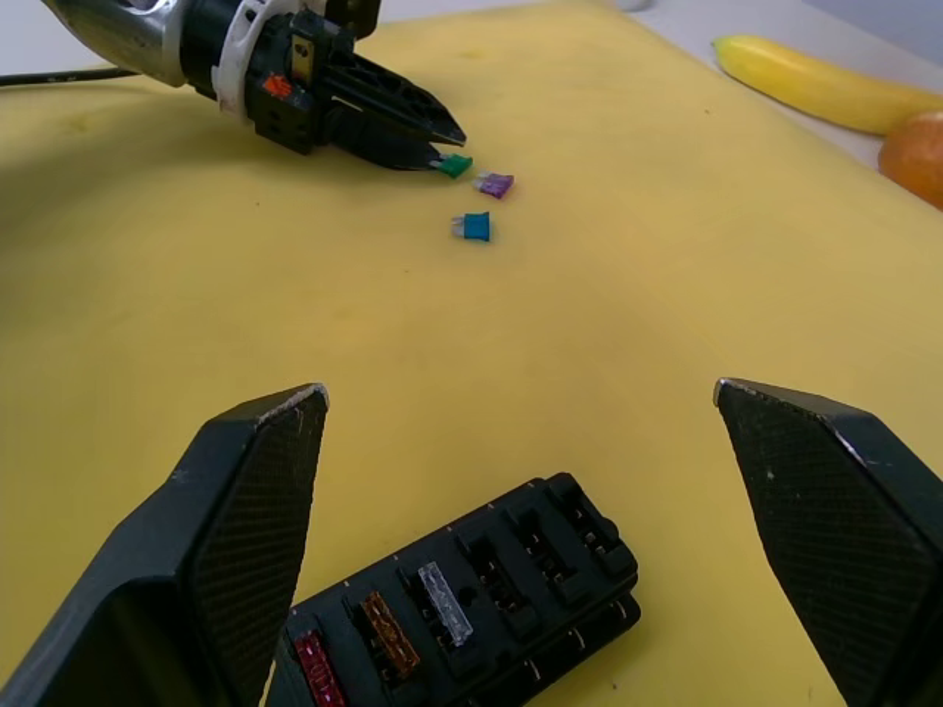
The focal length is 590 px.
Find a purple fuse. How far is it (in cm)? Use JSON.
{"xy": [489, 183], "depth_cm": 29.4}
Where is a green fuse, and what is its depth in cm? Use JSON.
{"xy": [453, 165], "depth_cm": 30.1}
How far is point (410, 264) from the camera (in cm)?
25.0
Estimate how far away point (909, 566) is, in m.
0.060
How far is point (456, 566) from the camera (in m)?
0.144
